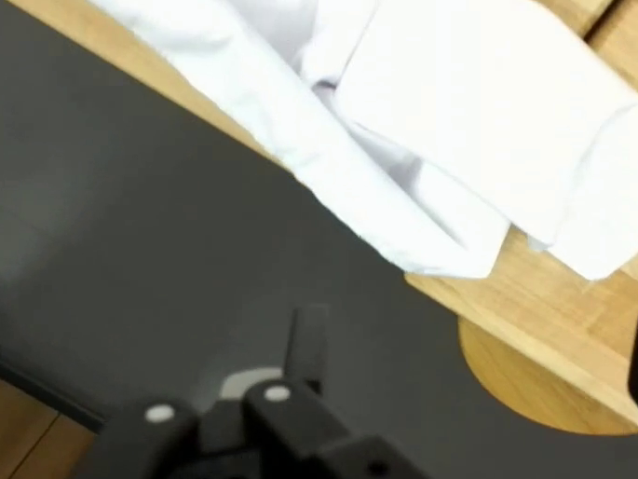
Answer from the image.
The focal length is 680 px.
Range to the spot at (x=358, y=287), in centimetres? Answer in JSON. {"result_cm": 164.8}
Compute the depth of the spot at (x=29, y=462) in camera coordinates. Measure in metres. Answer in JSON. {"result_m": 2.225}
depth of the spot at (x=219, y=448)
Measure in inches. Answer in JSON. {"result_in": 4.3}
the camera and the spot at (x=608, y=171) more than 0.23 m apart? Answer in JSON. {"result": true}
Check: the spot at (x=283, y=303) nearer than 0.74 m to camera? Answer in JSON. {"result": false}
